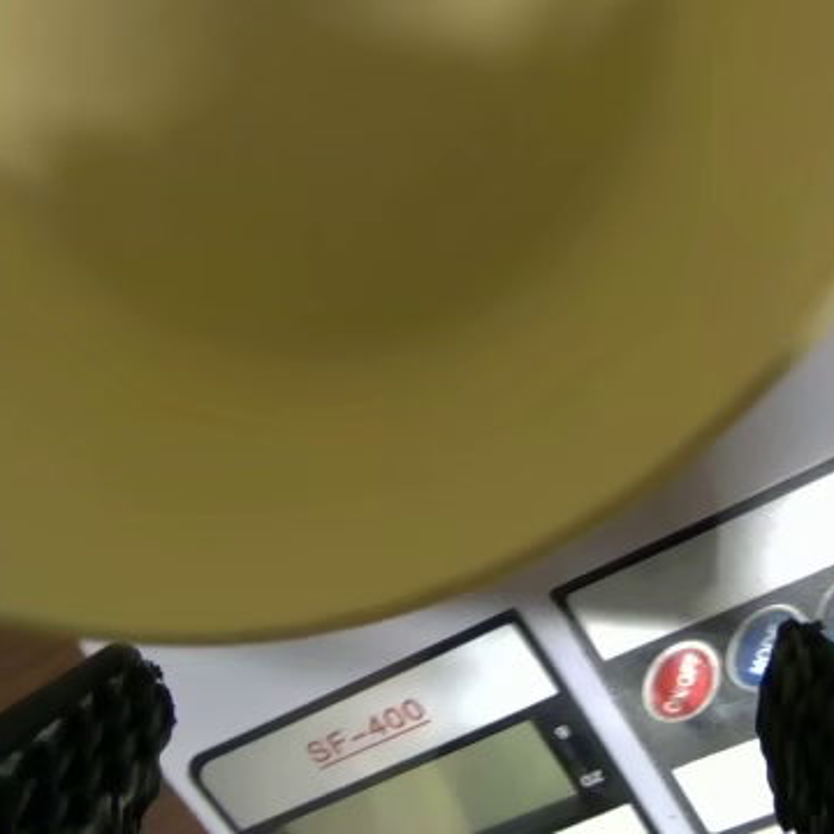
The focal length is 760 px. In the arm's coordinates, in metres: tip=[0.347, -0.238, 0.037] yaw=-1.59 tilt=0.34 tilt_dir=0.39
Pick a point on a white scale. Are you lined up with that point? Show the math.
White scale: pixel (536, 707)
Spot straight below the gripper: (478, 614)
Gap right in the picture: about 0.009 m
Gap up in the picture: about -0.017 m
Picture right, in the arm's axes = (cos(yaw), sin(yaw)) = (cos(-1.59), sin(-1.59)) = (-0.019, -1.000)
Picture up, in the arm's axes = (-sin(yaw), cos(yaw)) = (1.000, -0.019)
Move = gap right * picture right + gap up * picture up = 0.009 * (-0.019, -1.000) + (-0.017) * (1.000, -0.019) = (-0.017, -0.009) m
Goal = tip + move = (0.347, -0.238) + (-0.017, -0.009) = (0.330, -0.247) m
Distance to move = sqrt((-0.017)^2 + (-0.009)^2) = 0.019 m
Lined up (within 0.02 m)? 0.019 < 0.02, so yes
